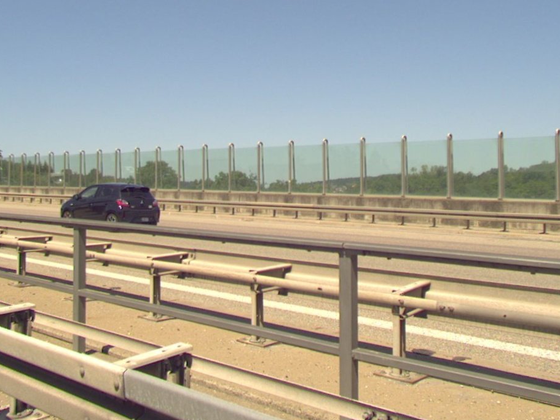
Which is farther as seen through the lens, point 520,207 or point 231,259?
point 520,207

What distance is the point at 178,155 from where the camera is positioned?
3435 centimetres

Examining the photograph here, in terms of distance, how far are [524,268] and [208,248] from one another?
278 inches

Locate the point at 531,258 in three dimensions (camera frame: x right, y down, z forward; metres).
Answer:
(5.76, 1.06, 14.48)

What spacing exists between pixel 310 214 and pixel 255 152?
4.54m

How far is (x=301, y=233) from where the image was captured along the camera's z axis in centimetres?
2163

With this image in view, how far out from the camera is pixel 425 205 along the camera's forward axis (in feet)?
81.9

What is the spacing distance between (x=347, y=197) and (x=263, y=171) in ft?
16.9

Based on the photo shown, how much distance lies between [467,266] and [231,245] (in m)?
6.14

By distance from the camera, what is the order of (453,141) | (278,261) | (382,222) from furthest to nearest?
(382,222), (453,141), (278,261)

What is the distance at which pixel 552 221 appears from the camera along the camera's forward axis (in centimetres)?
2093

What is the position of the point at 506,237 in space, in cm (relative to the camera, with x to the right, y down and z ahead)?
(765, 89, 2131)

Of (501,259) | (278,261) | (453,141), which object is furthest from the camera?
(453,141)

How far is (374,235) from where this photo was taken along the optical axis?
2189cm

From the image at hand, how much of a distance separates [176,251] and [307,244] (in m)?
4.28

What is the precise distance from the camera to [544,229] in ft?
72.8

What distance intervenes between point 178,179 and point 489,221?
58.7 ft

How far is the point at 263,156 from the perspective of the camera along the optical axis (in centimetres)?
3050

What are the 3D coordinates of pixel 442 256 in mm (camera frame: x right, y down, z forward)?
(3689, 1017, 14253)

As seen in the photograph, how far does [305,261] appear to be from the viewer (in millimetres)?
12571

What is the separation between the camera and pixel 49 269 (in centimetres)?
1019

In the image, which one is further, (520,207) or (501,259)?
(520,207)
